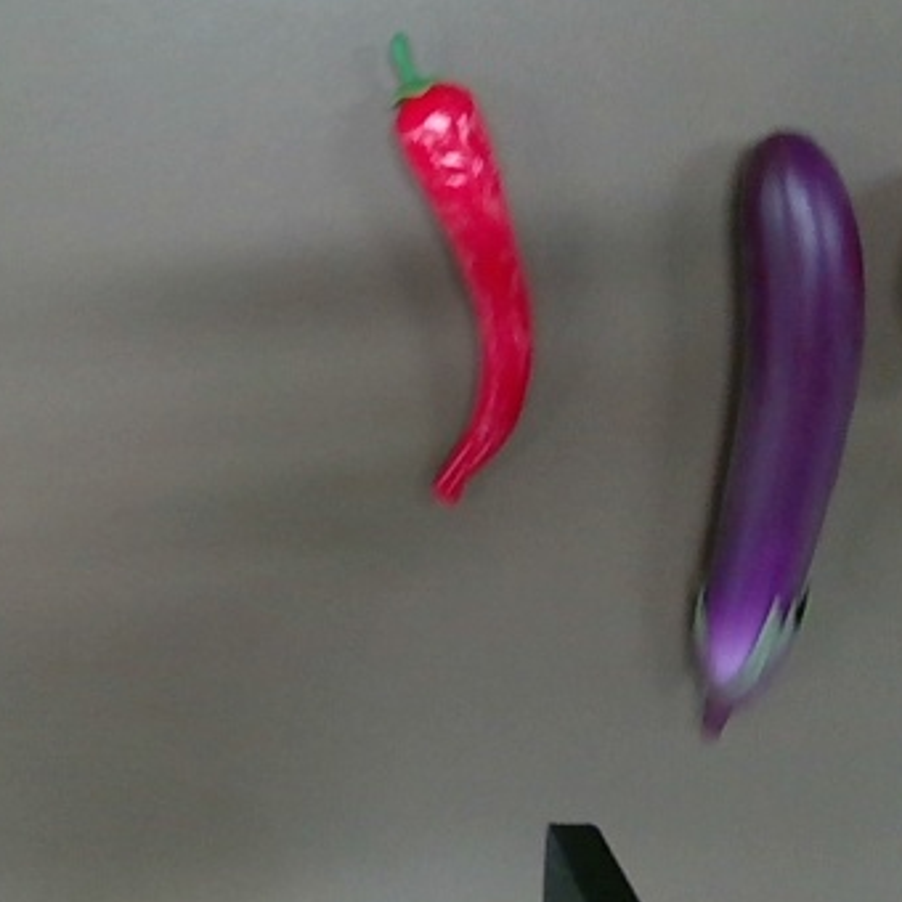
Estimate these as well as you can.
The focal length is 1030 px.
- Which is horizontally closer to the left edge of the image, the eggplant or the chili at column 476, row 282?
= the chili
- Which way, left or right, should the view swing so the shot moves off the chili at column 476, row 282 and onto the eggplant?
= right
